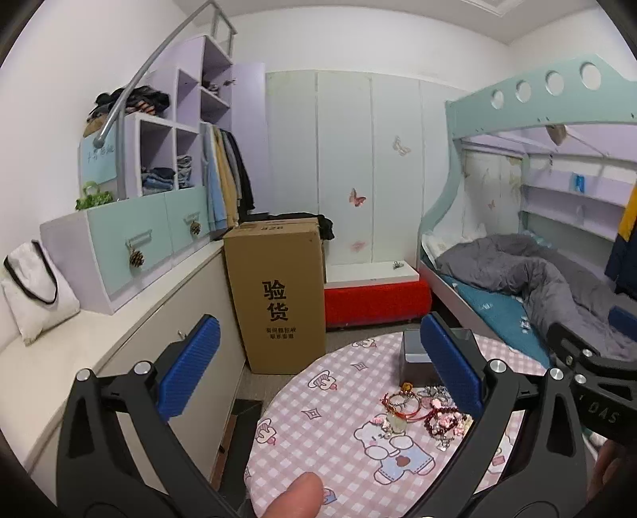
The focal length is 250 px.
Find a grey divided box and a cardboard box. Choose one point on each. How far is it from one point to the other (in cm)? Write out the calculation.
Grey divided box: at (417, 371), depth ≈ 35.4 cm
Cardboard box: at (273, 259), depth ≈ 108.0 cm
Gap in the image plane ≈ 40.2 cm
Depth gap = 108.0 − 35.4 = 72.6 cm
Total distance = √(gap in the image plane² + depth gap²) = √(40.2² + 72.6²) = 83.0 cm
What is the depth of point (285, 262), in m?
1.086
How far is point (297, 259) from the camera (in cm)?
108.6
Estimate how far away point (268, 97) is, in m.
1.502
